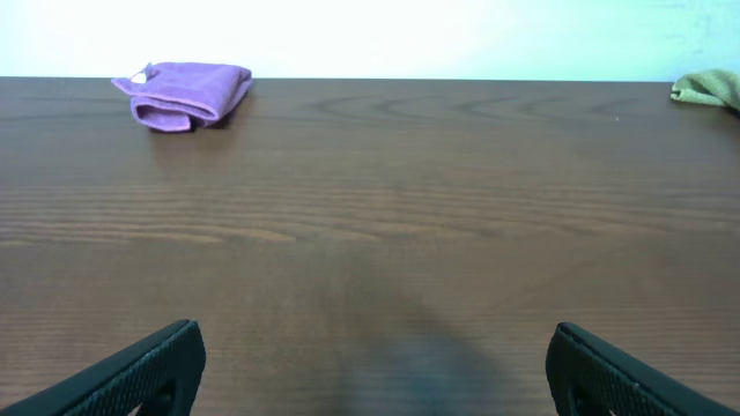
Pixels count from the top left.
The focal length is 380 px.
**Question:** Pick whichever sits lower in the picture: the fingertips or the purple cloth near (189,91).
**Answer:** the fingertips

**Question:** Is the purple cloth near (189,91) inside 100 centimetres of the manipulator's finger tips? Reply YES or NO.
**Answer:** YES

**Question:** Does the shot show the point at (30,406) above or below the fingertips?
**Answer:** below

